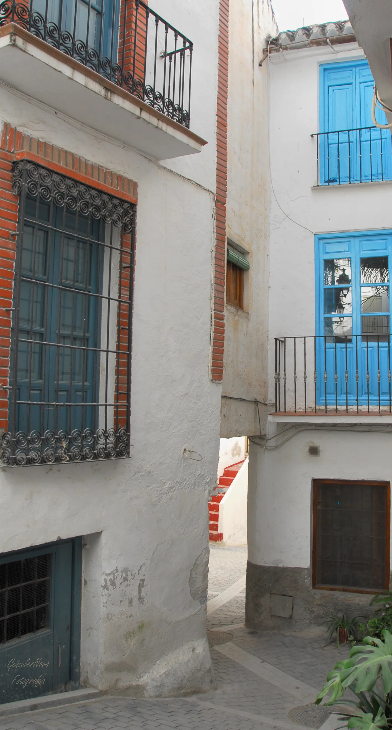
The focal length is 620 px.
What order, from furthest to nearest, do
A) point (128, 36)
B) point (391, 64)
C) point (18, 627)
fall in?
point (128, 36), point (18, 627), point (391, 64)

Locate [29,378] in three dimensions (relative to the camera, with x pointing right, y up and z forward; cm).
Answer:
(-121, -10, 452)

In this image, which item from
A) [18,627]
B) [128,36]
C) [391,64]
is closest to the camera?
[391,64]

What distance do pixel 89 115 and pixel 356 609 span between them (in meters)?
7.08

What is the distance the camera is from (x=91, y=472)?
5.16 metres

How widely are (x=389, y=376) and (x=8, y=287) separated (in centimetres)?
586

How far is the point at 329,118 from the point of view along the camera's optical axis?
31.6 feet

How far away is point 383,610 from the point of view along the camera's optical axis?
27.1 ft

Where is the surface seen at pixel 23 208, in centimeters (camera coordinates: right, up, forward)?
(-124, 113, 448)

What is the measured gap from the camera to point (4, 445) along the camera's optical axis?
14.2 feet

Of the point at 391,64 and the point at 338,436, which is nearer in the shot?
the point at 391,64

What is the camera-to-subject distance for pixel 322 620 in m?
8.67

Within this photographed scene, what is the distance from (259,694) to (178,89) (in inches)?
252

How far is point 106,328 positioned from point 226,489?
456 inches

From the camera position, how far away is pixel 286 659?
25.6 ft

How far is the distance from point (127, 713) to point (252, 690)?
6.97 feet

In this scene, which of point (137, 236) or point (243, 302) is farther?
point (243, 302)

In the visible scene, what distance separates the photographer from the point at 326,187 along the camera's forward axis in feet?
30.8

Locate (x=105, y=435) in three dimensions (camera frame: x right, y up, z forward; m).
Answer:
(-0.76, -0.59, 5.21)

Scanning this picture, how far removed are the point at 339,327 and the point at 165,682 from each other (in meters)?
5.43

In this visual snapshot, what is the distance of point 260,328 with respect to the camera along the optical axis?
30.4 ft

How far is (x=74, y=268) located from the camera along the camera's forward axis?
4.82 meters

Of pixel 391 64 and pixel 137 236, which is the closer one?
pixel 391 64
